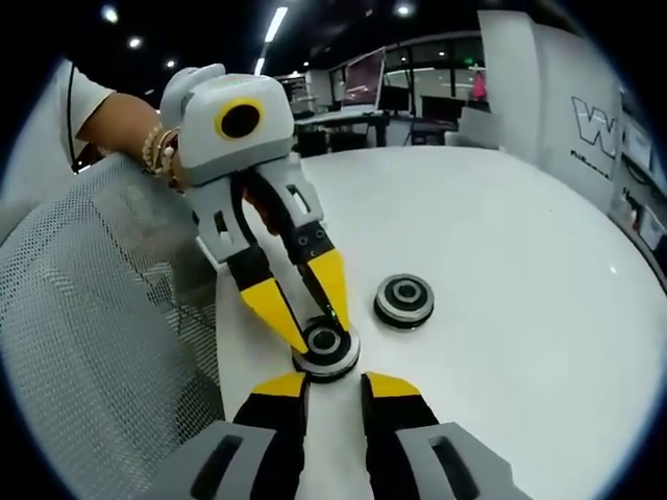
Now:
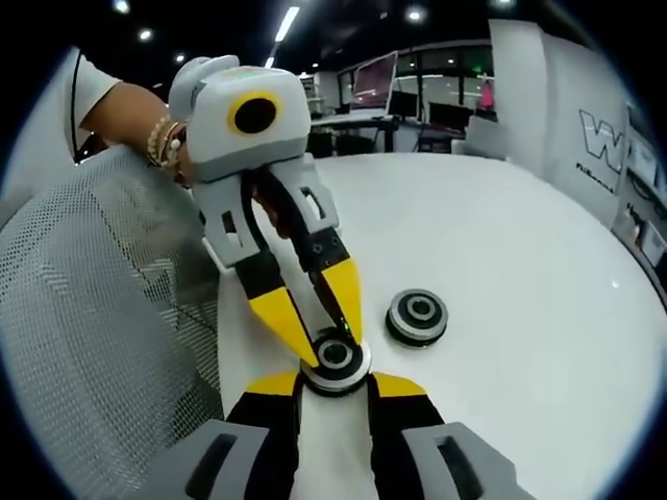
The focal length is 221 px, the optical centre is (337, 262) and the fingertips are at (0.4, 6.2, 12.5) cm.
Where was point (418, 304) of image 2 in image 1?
[404, 288]
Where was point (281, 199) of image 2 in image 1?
[270, 197]
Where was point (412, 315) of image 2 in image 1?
[398, 298]
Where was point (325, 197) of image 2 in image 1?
[310, 193]
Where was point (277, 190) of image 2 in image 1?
[266, 189]
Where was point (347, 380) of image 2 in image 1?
[335, 365]
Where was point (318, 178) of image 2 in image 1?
[303, 176]
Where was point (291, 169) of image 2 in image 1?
[277, 168]
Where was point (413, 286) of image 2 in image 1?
[399, 272]
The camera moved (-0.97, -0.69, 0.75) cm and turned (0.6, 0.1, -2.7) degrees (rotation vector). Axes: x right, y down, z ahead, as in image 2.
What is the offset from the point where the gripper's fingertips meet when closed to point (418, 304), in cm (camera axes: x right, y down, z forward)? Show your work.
In image 1: (404, 288)
Lens distortion: too large to triangulate
Depth ≈ 14.0 cm
Right of the camera ≈ 5.5 cm
Down from the camera ≈ 2.9 cm
Offset = (right, down, depth) − fingertips = (5.5, 2.9, 14.0) − (0.4, 6.2, 12.5) = (5.1, -3.3, 1.5) cm
Is that point where the fingertips would close? no
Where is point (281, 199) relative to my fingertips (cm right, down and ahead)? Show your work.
In image 1: (270, 197)
Lens distortion: too large to triangulate
Depth ≈ 13.3 cm
Right of the camera ≈ -3.5 cm
Down from the camera ≈ -4.0 cm
Offset = (right, down, depth) − fingertips = (-3.5, -4.0, 13.3) − (0.4, 6.2, 12.5) = (-3.9, -10.2, 0.8) cm
Is that point where the fingertips would close? no
